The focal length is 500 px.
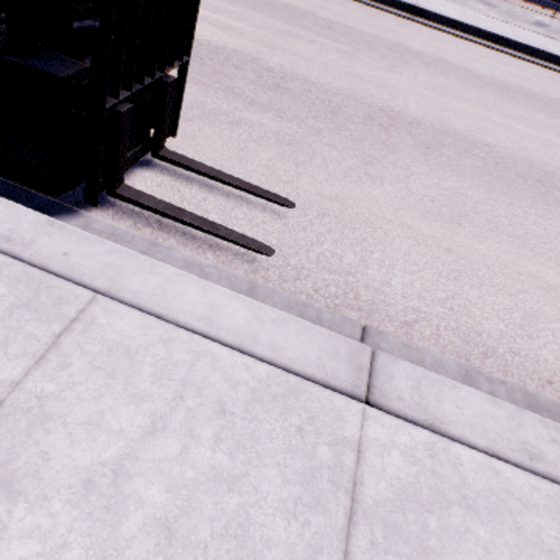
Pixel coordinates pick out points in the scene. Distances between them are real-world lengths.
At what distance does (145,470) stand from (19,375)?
580 mm

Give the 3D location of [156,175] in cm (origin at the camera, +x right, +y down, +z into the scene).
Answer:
(-89, -76, 348)

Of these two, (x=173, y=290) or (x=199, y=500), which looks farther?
(x=173, y=290)

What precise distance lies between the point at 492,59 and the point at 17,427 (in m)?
11.2

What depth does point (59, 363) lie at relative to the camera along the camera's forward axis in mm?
1876

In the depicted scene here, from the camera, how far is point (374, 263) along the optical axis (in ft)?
11.3

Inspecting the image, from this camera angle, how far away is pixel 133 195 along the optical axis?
120 inches

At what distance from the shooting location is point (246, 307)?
7.72ft

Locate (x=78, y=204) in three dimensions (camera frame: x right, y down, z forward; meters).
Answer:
(-1.25, -0.48, 3.00)

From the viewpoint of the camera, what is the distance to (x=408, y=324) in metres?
3.07

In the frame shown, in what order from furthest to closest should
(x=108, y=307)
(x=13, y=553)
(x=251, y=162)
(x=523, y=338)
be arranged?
1. (x=251, y=162)
2. (x=523, y=338)
3. (x=108, y=307)
4. (x=13, y=553)

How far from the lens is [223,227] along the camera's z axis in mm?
3089

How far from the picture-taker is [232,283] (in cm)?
277

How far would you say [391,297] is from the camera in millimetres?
3215

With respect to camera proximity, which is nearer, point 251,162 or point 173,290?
point 173,290

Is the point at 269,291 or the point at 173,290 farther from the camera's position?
the point at 269,291

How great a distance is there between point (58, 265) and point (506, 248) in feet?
11.4

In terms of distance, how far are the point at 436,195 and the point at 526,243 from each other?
2.77 ft

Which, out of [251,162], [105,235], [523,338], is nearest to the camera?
[105,235]

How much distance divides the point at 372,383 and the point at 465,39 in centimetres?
1123

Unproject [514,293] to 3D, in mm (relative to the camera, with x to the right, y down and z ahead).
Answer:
(1674, 77, 3676)

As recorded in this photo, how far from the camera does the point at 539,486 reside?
7.00 ft

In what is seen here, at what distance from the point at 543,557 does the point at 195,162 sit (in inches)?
115
